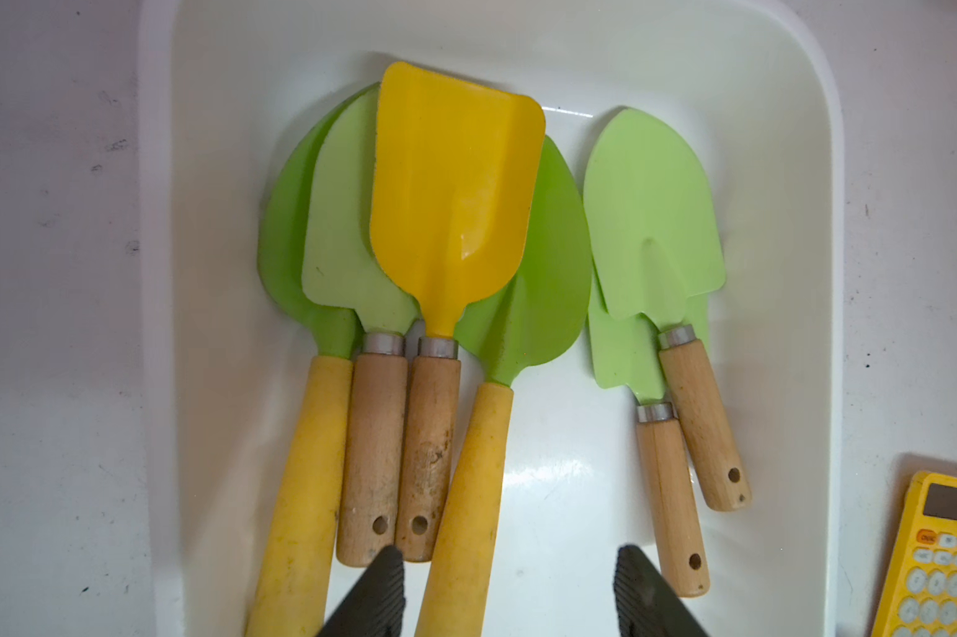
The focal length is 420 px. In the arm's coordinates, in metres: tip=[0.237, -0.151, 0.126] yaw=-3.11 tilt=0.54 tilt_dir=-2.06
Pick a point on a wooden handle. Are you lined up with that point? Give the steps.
Wooden handle: at (430, 449)
Where the gripper would land: (450, 464)
Gap right in the picture ≈ -0.009 m
Gap up in the picture ≈ 0.006 m
Picture right, in the arm's axes = (cos(yaw), sin(yaw)) = (cos(-3.11), sin(-3.11)) = (-1.000, -0.032)
Picture up, in the arm's axes = (-sin(yaw), cos(yaw)) = (0.032, -1.000)
Move = gap right × picture right + gap up × picture up = -0.009 × (-1.000, -0.032) + 0.006 × (0.032, -1.000) = (0.009, -0.006) m
Target = tip + move = (0.237, -0.151) + (0.009, -0.006) = (0.246, -0.157) m
Length of the move = √(0.009² + (-0.006)²) = 0.011 m
Lined up (within 0.02 m)? 0.011 < 0.02, so yes
